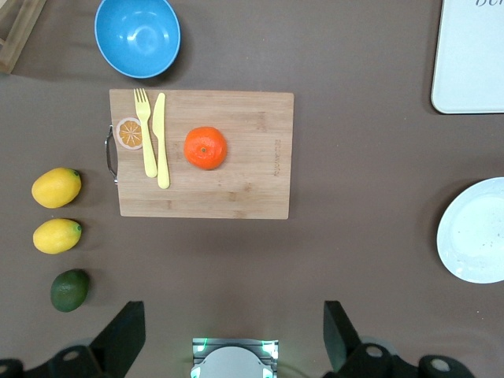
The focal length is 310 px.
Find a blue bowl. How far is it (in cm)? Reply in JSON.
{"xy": [137, 33], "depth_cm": 51.6}
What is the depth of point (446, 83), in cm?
55.2
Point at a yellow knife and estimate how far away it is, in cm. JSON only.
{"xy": [158, 118], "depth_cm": 54.9}
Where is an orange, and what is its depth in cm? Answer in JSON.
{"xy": [205, 146], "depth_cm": 50.8}
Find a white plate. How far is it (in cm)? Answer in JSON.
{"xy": [471, 224], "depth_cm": 61.8}
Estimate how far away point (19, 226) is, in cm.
61.0
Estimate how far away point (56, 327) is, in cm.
66.9
